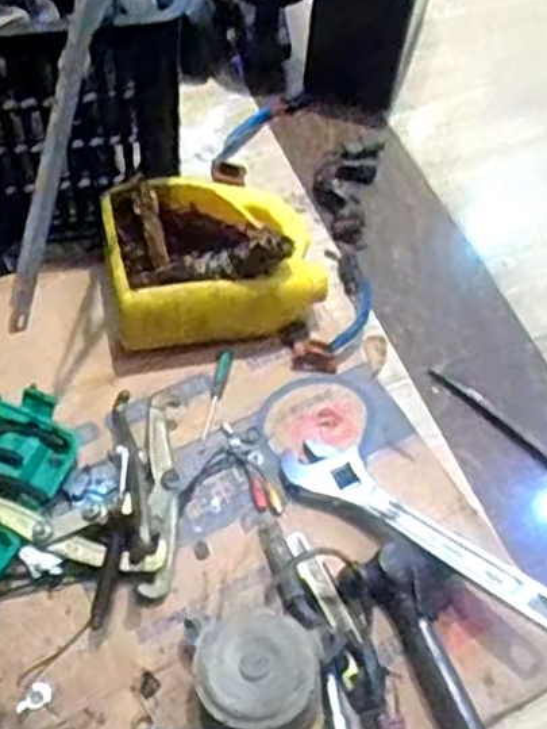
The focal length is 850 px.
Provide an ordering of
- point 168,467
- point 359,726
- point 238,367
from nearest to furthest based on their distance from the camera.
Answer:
point 359,726 → point 168,467 → point 238,367

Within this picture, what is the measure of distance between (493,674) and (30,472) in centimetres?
46.9

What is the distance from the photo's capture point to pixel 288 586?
2.487 ft

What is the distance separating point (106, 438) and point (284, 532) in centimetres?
20.6

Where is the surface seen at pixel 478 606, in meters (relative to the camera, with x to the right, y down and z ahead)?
(0.189, 0.223, 0.782)

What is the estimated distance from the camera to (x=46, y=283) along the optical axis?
0.93 metres

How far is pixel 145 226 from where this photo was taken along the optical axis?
2.931ft

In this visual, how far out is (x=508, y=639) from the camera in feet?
2.54

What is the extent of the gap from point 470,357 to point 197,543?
0.37 metres

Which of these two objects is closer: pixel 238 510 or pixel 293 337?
pixel 238 510

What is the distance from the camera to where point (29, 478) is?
0.81 metres

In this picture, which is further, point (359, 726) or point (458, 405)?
point (458, 405)

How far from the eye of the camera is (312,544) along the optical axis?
792 millimetres

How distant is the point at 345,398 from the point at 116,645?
13.31 inches

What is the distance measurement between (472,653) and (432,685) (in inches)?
2.51

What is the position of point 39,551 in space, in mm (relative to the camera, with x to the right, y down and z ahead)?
(-213, 170, 755)

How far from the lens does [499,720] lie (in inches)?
29.06

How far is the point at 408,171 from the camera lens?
1075mm

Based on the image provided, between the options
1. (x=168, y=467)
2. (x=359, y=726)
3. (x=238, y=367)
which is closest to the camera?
(x=359, y=726)

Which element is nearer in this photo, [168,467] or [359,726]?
[359,726]

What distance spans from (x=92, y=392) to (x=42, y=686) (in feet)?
0.99

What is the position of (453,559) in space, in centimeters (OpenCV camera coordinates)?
(15.8, 17.2, 75.1)

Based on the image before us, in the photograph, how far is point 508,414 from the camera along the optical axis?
91.1cm
